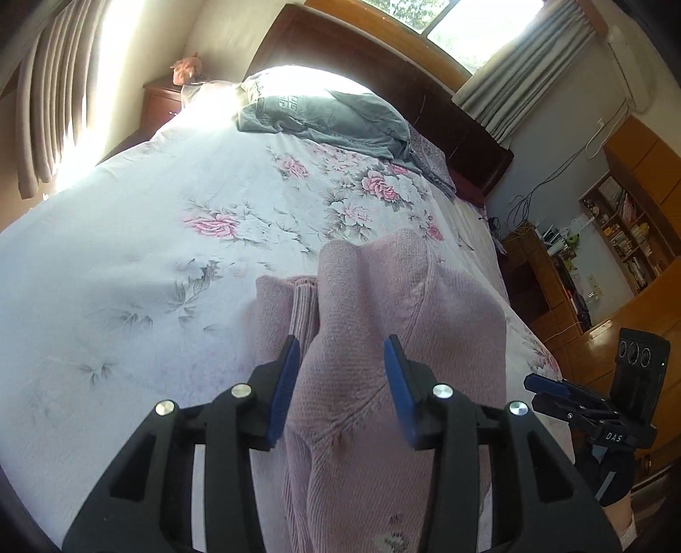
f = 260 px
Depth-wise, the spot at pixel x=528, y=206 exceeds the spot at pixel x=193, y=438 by 181 cm.
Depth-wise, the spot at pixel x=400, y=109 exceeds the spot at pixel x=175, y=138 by 77 cm.
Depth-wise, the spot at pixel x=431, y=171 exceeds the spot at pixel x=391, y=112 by 24 cm.
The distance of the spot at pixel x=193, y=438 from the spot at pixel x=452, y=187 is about 147 cm.
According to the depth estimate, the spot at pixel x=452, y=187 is 127 cm from the camera.
